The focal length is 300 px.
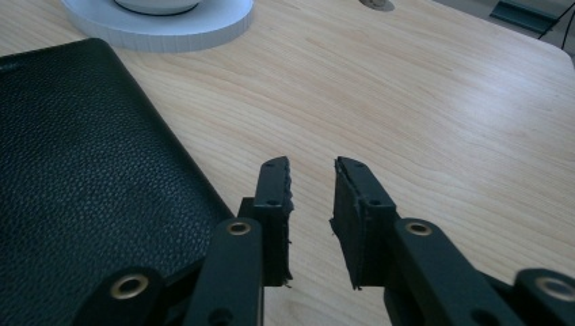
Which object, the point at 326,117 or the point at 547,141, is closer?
the point at 326,117

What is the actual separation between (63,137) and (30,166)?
0.78 inches

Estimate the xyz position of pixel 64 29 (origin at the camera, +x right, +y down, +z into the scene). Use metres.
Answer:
(-0.179, -0.107, 0.235)

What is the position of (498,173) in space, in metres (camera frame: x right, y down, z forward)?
(0.154, 0.008, 0.213)

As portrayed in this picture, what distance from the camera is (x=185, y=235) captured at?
12.8 cm

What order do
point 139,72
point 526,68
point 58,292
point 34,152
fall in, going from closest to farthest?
1. point 58,292
2. point 34,152
3. point 139,72
4. point 526,68

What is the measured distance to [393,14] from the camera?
365 millimetres

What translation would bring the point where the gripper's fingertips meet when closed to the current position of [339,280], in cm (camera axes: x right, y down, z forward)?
(1.7, 5.2, 3.3)

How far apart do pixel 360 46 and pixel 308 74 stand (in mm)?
83

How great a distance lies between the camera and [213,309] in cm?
4.9

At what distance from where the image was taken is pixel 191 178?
14.7cm

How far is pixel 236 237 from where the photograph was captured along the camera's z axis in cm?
6.7

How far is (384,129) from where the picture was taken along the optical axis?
0.729 ft

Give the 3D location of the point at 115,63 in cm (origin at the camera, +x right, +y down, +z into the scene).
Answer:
(-11.4, -6.6, 19.5)

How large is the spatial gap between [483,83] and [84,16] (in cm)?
36.2

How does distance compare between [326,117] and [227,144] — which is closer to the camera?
[227,144]

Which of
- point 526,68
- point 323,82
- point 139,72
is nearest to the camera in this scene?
point 139,72

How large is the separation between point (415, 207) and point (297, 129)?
3.60 inches

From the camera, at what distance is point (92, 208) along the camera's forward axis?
129 mm

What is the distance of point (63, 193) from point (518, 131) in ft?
1.064

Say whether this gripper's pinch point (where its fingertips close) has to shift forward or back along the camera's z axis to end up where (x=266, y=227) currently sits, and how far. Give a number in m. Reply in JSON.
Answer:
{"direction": "back", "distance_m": 0.036}

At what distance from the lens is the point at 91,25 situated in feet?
0.745

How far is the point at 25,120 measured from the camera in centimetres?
15.3

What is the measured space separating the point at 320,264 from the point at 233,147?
88mm

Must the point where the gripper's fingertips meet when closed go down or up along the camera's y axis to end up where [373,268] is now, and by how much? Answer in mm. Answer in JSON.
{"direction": "down", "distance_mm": 22}

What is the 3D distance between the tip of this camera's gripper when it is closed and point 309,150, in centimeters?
8.6

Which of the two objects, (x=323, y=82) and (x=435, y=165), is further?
(x=323, y=82)
